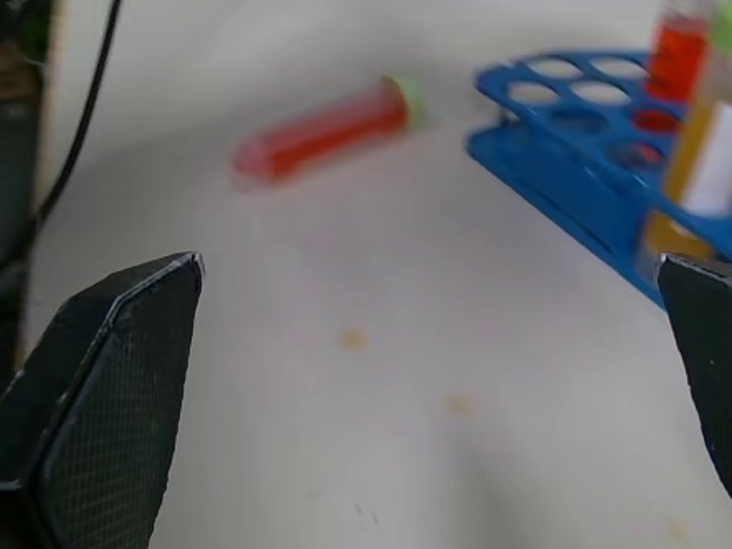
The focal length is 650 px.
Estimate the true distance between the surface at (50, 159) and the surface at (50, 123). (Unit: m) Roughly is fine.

Around 0.04 m.

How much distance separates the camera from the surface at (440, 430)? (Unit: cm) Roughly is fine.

Roughly 22 cm from the viewpoint.

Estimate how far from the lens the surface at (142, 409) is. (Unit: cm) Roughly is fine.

I'd estimate 8 cm.

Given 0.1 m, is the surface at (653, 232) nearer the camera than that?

No.

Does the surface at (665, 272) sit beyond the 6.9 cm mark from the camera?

Yes.

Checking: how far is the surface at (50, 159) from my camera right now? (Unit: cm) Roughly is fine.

34 cm, roughly.

